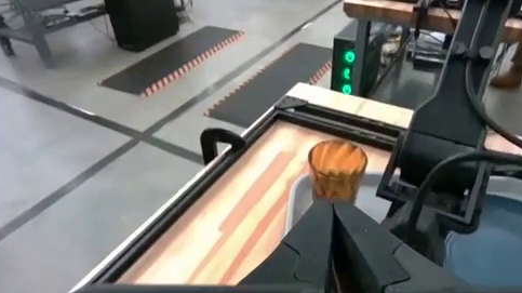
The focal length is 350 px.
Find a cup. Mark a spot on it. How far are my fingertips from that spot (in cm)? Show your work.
Where the fingertips would meet: at (334, 215), depth: about 11.0 cm
Cup: at (338, 160), depth: about 54.6 cm
Ahead = object depth - fingertip depth = 54.6 - 11.0 = 43.6 cm
Right of the fingertips: about 4.8 cm
Down from the fingertips: about -0.9 cm
Distance = sqrt(ahead^2 + right^2 + down^2) = sqrt(43.6^2 + 4.8^2 + (-0.9)^2) = 43.9 cm
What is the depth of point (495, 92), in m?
2.734
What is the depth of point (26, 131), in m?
2.303
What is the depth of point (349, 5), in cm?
169.5
